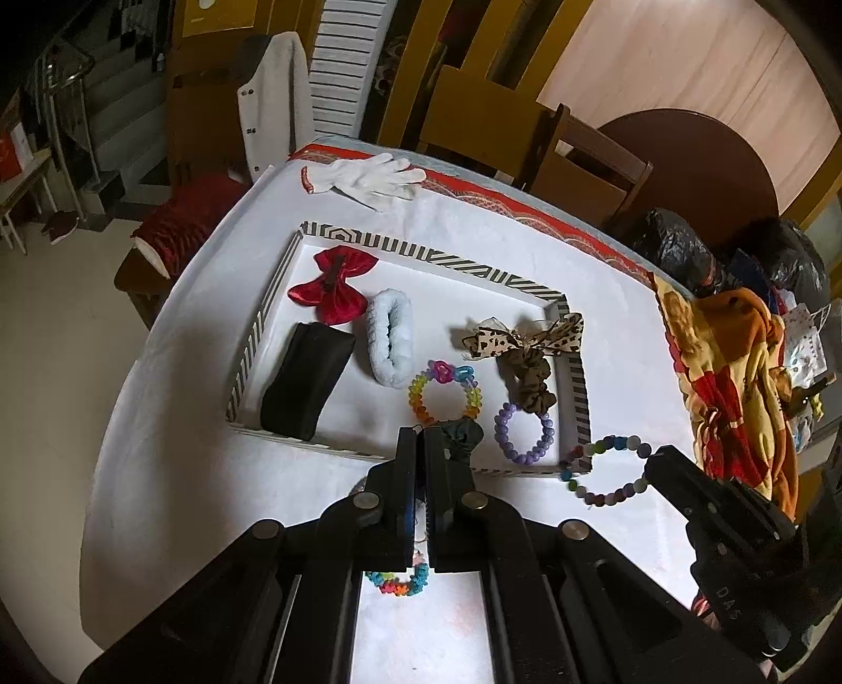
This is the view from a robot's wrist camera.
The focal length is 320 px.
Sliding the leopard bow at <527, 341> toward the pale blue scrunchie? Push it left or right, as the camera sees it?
left
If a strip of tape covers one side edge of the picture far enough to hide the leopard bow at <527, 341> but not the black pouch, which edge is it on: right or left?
right
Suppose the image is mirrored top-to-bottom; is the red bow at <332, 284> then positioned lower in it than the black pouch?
yes
